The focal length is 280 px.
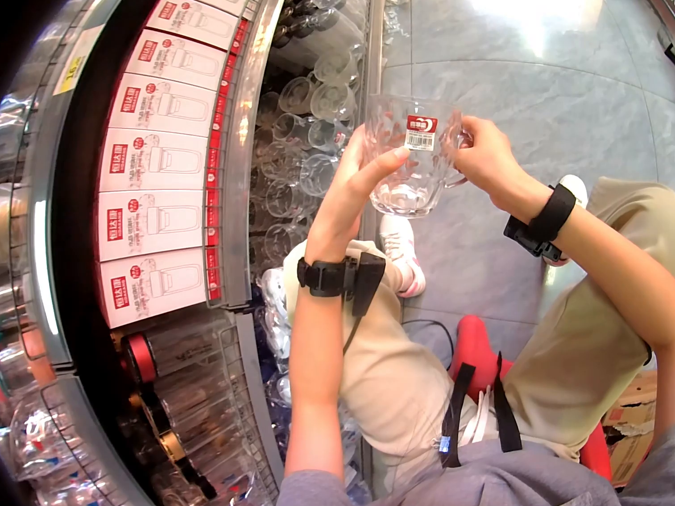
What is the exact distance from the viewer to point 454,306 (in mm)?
768

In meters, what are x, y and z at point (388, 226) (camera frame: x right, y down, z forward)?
(0.152, -0.079, 0.808)

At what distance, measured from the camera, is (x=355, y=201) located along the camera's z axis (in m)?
0.231

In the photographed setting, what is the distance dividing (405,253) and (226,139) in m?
0.538

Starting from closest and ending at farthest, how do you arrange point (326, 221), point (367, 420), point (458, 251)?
point (326, 221) < point (367, 420) < point (458, 251)

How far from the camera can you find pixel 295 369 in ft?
1.013

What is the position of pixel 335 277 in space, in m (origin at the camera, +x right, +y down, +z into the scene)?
(-0.002, 0.024, 0.272)

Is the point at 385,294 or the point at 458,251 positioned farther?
the point at 458,251

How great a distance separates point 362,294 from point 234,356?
0.286 meters

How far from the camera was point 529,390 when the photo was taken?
0.928ft

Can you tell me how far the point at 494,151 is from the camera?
20.5 cm

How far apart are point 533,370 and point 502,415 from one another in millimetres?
90

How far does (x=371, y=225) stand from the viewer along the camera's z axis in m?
0.728

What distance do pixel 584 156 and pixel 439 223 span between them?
0.521 m

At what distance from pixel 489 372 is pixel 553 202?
441 millimetres

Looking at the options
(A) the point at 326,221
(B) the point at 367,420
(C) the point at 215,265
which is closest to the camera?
(A) the point at 326,221

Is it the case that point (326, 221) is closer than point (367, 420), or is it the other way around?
point (326, 221)

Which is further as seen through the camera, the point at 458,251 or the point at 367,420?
the point at 458,251

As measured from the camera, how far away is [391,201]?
0.939 feet

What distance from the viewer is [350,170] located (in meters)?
0.254

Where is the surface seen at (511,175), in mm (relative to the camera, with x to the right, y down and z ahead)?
(144, -70, 193)

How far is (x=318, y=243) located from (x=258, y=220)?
578 mm

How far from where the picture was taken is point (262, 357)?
2.254 ft
